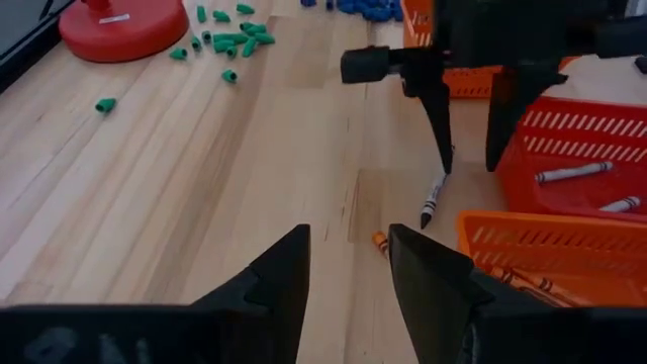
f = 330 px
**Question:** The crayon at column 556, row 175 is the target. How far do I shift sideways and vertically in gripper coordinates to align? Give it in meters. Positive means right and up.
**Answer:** (0.186, -0.031)

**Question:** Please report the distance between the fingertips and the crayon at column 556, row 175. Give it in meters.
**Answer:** 0.251

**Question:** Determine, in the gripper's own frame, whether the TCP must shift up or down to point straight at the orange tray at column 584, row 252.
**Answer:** down

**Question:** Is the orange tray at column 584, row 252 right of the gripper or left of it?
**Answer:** right

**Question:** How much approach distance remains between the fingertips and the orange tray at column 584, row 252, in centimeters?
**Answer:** 8.8

